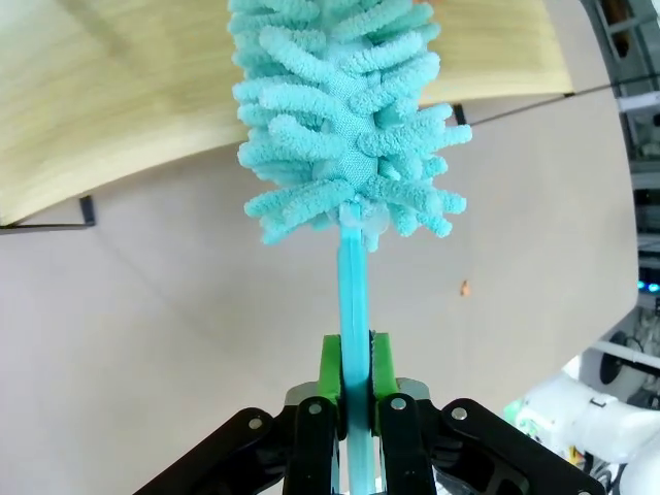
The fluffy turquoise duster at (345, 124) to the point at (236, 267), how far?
260mm
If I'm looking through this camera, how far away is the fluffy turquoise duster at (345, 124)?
98mm
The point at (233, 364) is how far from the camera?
344mm
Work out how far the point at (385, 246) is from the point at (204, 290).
183mm
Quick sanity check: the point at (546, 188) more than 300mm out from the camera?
Yes
